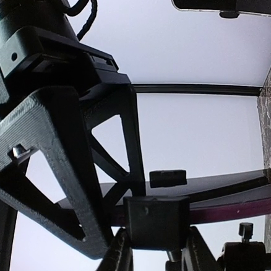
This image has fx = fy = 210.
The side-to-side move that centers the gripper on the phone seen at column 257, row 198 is 5 cm right.
